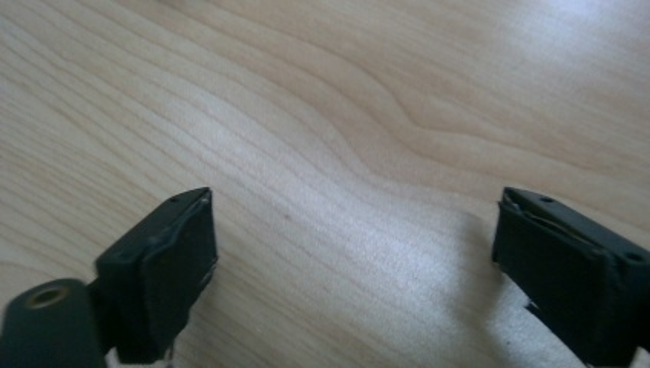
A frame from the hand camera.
Prompt: Give me the direct distance from the spot at (253, 132) to the spot at (603, 259). (in centimetres)
Response: 10.4 cm

Prompt: What's the range from the camera to the spot at (302, 51)? (in centimetres)
Response: 13.7 cm

Prompt: Determine whether the spot at (253, 132) or the spot at (603, 259) is closer to the camera.
Response: The spot at (603, 259)

Prompt: Camera distance of the spot at (239, 163)? (in centimetres)
Response: 11.8 cm

Prompt: I want to know how far the spot at (328, 46) is from the spot at (627, 60). (in centimetres)
Response: 11.8 cm

Prompt: How far is the spot at (328, 46) from where the picture was taken? (in centimetres)
Response: 13.7 cm

Prompt: What is the distance between the camera and the spot at (627, 60)? (in centimetres)
Response: 13.0 cm

Prompt: Say the depth of the spot at (587, 123). (in centimetres)
Response: 12.0 cm

